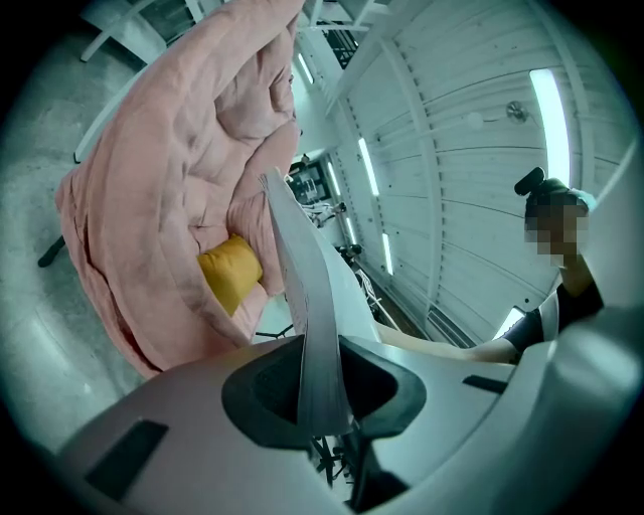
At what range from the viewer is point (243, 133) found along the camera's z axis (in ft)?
1.01

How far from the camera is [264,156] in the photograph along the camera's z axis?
1.514 feet

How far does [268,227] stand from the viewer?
1.791 ft

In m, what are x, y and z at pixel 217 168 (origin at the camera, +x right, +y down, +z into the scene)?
(-0.277, -0.247, 0.325)

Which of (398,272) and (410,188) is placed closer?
(410,188)

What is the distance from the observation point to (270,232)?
0.55m

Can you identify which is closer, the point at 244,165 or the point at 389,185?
the point at 244,165

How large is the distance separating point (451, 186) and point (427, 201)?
1.938 ft

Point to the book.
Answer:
(306, 302)

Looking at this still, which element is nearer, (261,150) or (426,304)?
(261,150)

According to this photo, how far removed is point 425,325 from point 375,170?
4028mm

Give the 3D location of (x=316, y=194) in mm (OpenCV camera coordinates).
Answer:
(-152, -2251, 4974)

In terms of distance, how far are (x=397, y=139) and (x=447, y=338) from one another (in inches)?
159.75

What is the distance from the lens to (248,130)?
1.014 feet

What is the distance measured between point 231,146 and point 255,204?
226mm

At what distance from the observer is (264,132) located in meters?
0.37

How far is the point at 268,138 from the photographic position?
437mm

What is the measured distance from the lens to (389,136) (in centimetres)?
228.6
